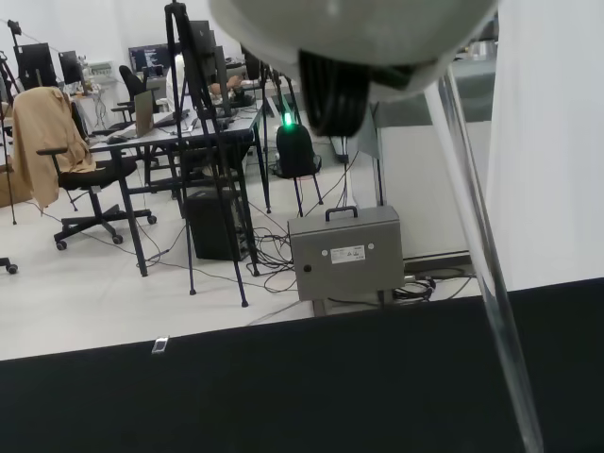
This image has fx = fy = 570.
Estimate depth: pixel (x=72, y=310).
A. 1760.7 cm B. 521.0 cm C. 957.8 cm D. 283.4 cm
D. 283.4 cm
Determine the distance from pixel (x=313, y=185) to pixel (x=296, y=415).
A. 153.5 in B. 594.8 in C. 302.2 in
A. 153.5 in
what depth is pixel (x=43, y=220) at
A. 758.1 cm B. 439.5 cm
B. 439.5 cm
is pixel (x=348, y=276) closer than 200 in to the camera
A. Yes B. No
A. Yes
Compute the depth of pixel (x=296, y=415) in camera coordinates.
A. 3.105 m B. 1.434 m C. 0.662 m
C. 0.662 m
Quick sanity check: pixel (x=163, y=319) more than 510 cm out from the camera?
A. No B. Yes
A. No
